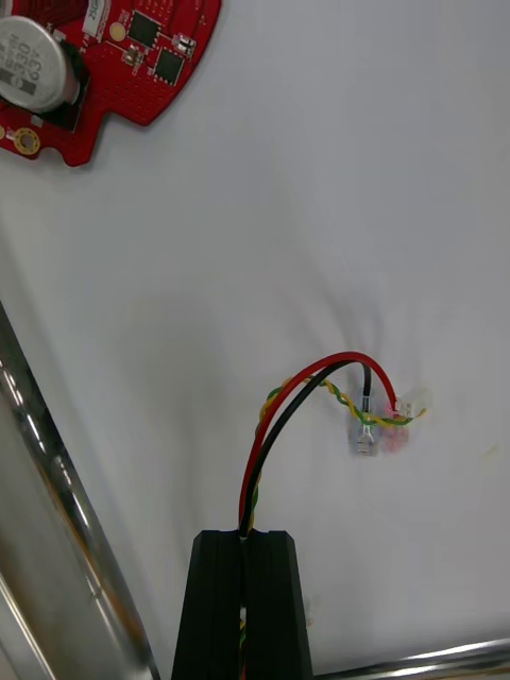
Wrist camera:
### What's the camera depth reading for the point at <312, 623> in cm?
Around 15.6 cm.

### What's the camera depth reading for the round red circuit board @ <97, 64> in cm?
Around 9.8 cm.

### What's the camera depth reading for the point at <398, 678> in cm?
Around 15.8 cm.

